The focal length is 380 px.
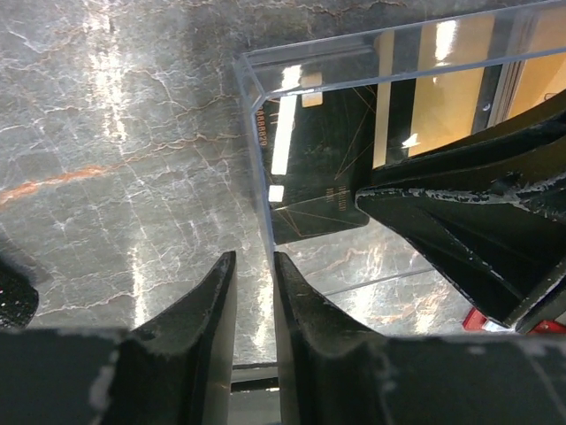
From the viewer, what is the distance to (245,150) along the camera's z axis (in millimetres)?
193

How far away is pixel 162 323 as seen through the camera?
0.264 feet

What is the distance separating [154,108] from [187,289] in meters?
0.117

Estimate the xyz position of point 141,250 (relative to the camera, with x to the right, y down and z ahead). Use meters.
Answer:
(-0.081, 0.021, 0.213)

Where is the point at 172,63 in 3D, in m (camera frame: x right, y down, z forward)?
(-0.047, -0.064, 0.162)

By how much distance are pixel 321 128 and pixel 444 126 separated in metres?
0.077

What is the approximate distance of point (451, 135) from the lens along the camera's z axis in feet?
0.677

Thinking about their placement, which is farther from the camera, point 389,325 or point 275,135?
point 389,325

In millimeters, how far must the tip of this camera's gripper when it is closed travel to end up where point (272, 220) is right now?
41

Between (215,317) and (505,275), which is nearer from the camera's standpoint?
(215,317)

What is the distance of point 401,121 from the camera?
0.193 metres

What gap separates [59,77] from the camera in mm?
154

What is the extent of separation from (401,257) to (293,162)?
0.423 feet

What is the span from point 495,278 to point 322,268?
4.61 inches

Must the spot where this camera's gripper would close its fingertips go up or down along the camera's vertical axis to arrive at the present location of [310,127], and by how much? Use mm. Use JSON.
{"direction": "up", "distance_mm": 55}

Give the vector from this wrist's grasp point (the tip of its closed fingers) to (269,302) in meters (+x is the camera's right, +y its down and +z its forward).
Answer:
(0.001, 0.042, 0.111)

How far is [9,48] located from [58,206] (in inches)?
2.98

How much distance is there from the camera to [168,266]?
224 mm

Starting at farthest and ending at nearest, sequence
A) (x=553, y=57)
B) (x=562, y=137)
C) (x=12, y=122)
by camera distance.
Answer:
(x=553, y=57) → (x=12, y=122) → (x=562, y=137)

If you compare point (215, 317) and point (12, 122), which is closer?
point (215, 317)

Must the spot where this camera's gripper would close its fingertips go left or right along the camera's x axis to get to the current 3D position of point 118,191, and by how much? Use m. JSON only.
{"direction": "left", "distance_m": 0.073}

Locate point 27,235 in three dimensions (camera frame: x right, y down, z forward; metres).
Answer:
(-0.134, 0.012, 0.192)

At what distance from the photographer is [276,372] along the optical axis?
311mm

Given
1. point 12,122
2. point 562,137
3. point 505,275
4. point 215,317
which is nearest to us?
point 215,317

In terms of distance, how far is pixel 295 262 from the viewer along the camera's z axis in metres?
0.244

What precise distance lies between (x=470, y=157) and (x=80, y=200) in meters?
0.177

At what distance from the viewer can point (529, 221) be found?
12.6 cm
